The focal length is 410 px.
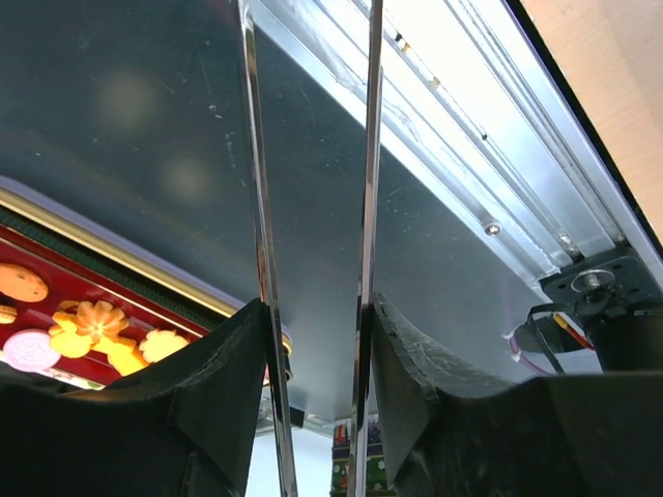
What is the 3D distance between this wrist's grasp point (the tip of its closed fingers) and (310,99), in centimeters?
12.6

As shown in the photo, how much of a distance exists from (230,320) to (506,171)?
20.5 cm

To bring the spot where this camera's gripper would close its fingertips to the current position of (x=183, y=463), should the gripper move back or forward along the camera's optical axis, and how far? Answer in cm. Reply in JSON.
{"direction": "back", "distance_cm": 8.8}

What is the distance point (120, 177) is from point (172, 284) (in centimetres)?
9.5

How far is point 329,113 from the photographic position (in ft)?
0.75

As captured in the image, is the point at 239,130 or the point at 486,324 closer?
the point at 239,130

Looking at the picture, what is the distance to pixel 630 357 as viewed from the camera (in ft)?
1.05

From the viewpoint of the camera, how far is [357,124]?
233 millimetres

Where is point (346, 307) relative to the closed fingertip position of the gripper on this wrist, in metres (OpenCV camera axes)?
(0.017, 0.032, 0.234)

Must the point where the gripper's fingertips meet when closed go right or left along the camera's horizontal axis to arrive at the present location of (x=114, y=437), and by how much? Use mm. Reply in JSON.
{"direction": "left", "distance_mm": 20}

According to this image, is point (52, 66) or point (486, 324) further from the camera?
point (486, 324)

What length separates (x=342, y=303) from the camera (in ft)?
1.25

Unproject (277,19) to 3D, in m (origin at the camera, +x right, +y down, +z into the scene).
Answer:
(-0.027, -0.110, 0.192)

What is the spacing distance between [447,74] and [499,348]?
1.017 ft

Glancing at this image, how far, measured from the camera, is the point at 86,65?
0.22 meters

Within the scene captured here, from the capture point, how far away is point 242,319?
11.4cm

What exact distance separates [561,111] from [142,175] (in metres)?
0.26

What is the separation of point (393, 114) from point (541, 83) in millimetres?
77

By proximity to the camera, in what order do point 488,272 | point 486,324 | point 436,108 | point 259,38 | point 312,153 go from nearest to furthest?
1. point 259,38
2. point 436,108
3. point 312,153
4. point 488,272
5. point 486,324

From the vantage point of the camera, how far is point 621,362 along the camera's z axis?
1.052 feet

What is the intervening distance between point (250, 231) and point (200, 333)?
0.11 m

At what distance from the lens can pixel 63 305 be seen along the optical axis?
33.8 centimetres

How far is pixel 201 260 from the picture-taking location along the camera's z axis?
1.130 feet

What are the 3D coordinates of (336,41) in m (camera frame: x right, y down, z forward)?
(0.001, -0.103, 0.199)

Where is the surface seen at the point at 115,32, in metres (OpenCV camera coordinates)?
(-0.109, -0.109, 0.202)

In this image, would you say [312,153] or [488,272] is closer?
[312,153]

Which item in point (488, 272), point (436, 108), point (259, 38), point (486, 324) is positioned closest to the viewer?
point (259, 38)
